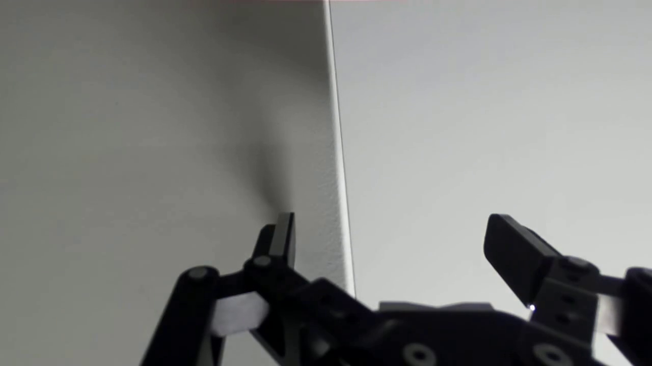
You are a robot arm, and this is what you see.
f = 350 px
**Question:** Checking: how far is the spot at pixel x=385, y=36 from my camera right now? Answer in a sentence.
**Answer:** That's 16.1 inches.

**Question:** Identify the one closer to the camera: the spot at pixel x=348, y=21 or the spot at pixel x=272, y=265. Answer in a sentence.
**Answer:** The nearer one is the spot at pixel x=272, y=265.

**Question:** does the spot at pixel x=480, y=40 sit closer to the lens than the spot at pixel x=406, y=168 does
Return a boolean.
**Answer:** False

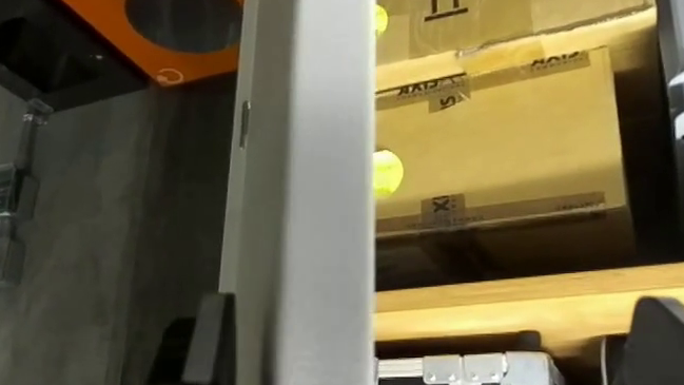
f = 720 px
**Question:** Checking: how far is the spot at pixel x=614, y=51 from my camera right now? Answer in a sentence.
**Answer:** That's 32.5 inches.

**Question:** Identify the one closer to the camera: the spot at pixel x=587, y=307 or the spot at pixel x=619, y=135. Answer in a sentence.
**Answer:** The nearer one is the spot at pixel x=587, y=307.

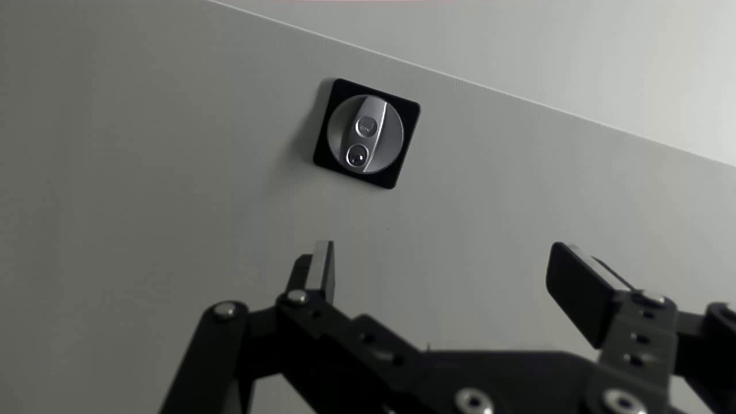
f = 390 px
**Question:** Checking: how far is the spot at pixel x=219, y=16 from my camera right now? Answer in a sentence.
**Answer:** That's 16.1 inches.

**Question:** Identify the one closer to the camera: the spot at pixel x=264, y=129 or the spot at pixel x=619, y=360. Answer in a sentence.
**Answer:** The nearer one is the spot at pixel x=619, y=360.

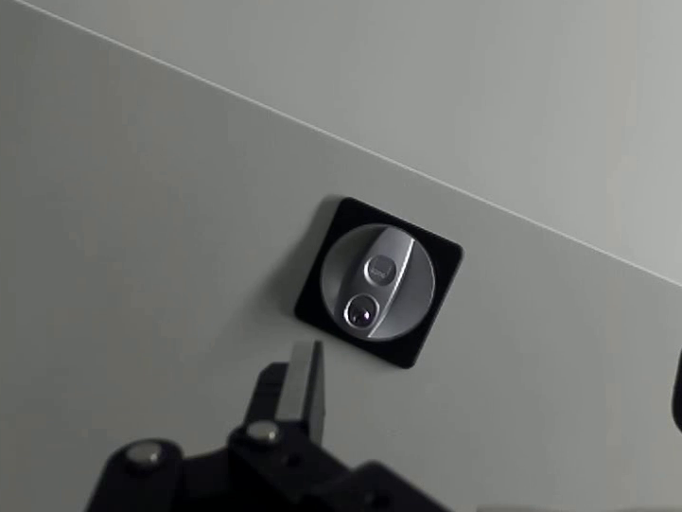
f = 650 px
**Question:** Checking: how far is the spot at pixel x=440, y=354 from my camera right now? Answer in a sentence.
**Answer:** That's 16.9 inches.

